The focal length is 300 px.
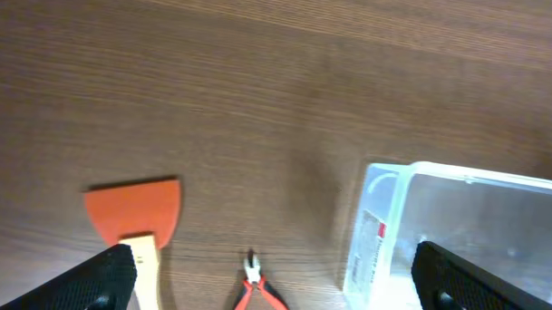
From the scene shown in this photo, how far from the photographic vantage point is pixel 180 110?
312 millimetres

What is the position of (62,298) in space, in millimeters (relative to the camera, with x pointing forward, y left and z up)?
(65, 47, -32)

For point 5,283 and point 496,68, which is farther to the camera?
point 496,68

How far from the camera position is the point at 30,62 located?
11.62 inches

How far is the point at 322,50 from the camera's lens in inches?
12.67

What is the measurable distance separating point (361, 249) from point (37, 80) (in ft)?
1.22

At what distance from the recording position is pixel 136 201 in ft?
1.01

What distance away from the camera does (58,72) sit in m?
0.30

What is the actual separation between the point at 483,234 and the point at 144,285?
39.7 cm

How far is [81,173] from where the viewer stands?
0.31m

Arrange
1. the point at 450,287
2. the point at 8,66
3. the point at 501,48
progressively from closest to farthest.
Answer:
the point at 450,287 → the point at 8,66 → the point at 501,48

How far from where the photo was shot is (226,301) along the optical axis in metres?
0.33

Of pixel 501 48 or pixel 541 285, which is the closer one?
pixel 501 48

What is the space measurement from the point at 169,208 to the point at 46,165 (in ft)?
0.44

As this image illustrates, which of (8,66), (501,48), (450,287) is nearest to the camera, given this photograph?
(450,287)

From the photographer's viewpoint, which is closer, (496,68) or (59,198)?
(59,198)

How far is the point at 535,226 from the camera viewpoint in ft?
1.19

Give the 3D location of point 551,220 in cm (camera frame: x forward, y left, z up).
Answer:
(36.4, -34.5, -8.2)

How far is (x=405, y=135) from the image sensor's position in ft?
1.11

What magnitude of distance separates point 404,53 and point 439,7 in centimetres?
6.6

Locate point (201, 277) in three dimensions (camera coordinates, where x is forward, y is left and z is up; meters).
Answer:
(0.328, 0.083, -0.137)

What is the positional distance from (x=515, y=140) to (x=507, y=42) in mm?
118

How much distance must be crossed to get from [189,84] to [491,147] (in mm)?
358
